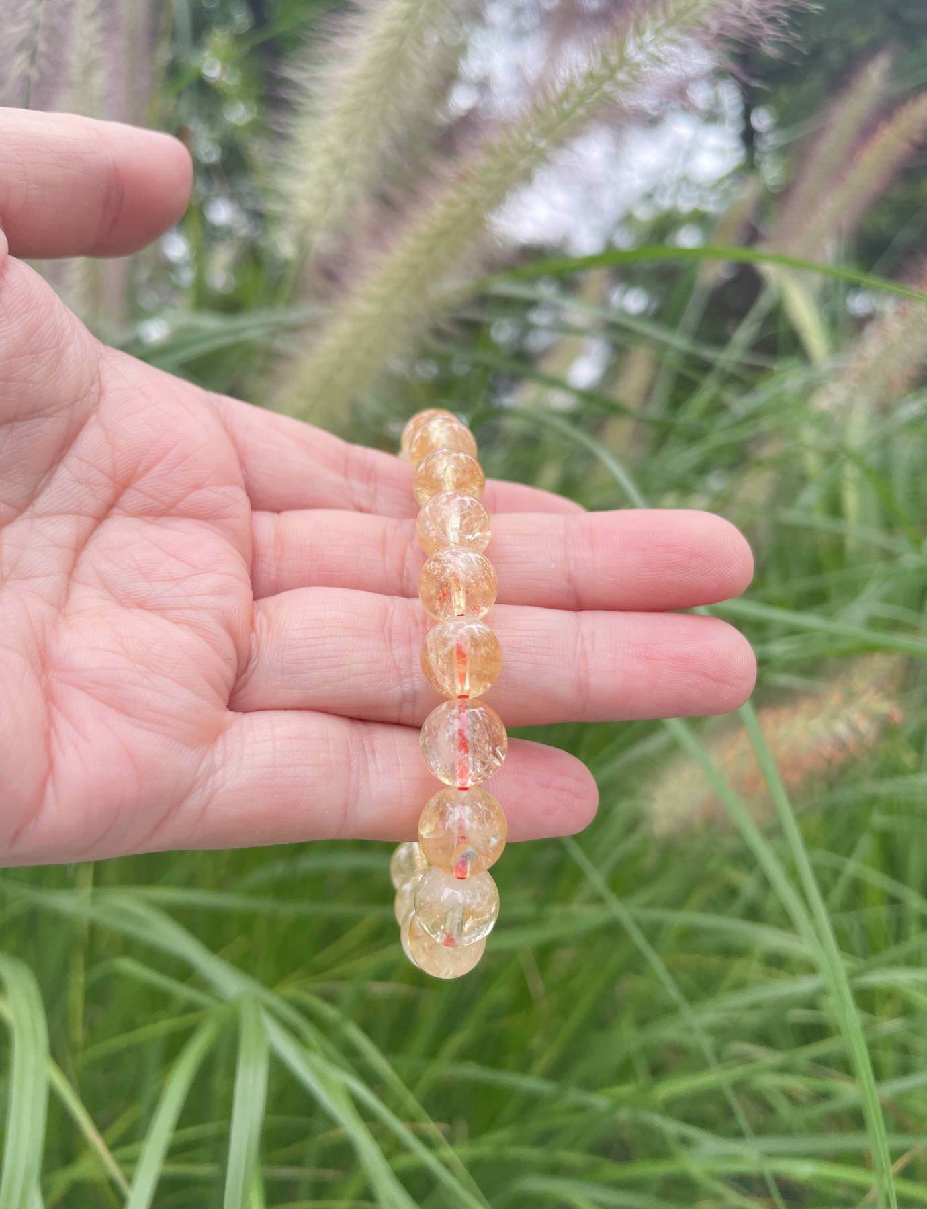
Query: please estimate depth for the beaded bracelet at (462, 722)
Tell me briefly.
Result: In this image, the depth of the beaded bracelet at (462, 722) is roughly 15.9 centimetres.
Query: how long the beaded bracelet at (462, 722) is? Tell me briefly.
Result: At its longest, the beaded bracelet at (462, 722) measures roughly 7.2 centimetres.
